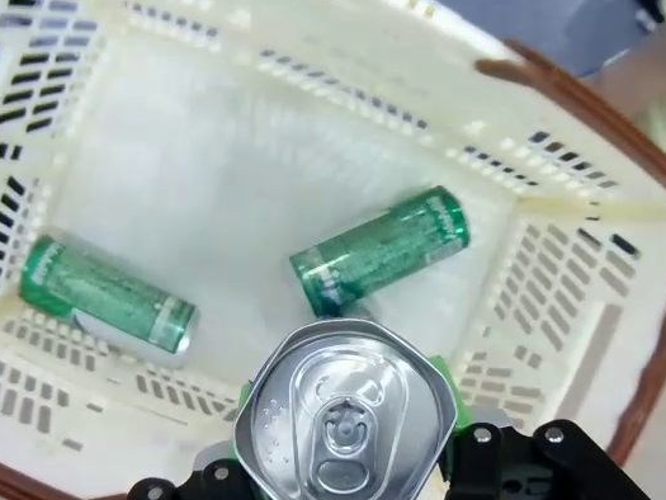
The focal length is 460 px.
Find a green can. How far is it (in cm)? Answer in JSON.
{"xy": [424, 229], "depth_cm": 32.2}
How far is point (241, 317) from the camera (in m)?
0.355
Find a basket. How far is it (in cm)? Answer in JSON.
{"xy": [193, 117], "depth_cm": 32.5}
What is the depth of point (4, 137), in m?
0.211
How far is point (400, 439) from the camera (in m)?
0.119
